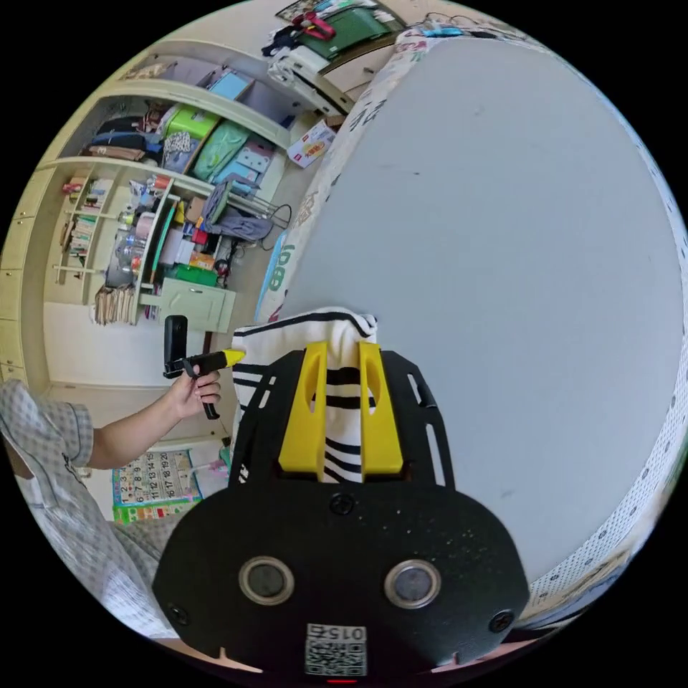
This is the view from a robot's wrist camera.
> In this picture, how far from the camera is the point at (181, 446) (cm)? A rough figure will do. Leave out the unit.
175
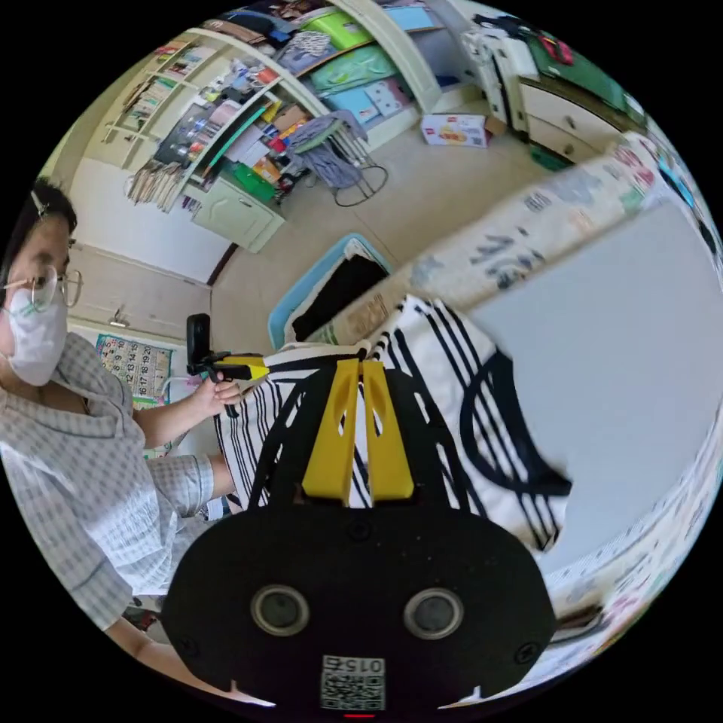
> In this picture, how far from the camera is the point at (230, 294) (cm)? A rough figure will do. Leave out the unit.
239
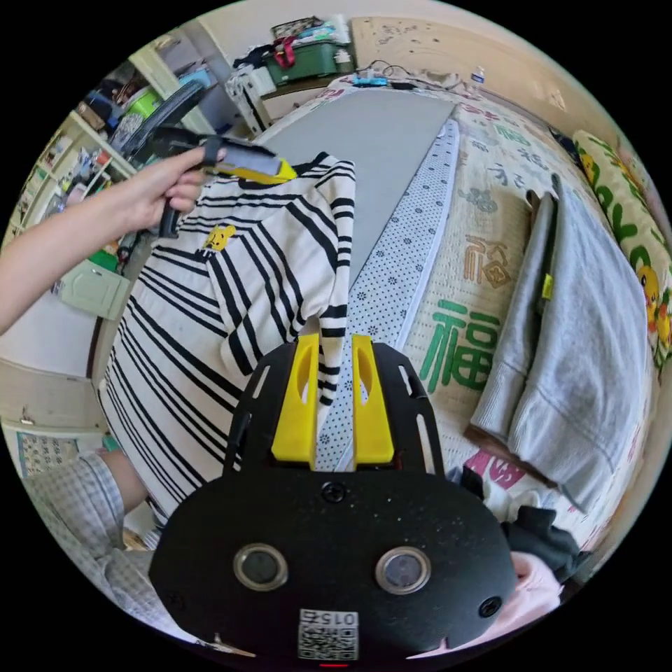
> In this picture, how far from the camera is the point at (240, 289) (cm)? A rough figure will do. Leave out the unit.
33
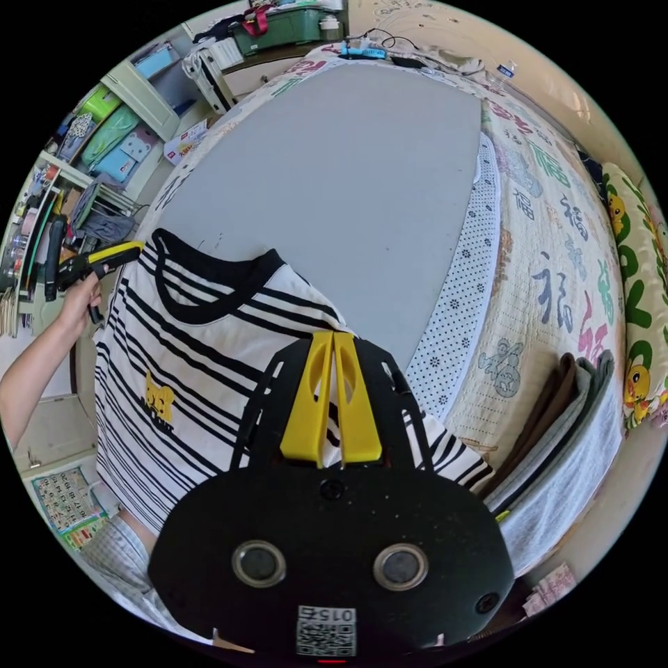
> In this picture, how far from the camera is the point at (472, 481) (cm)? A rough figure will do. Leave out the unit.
23
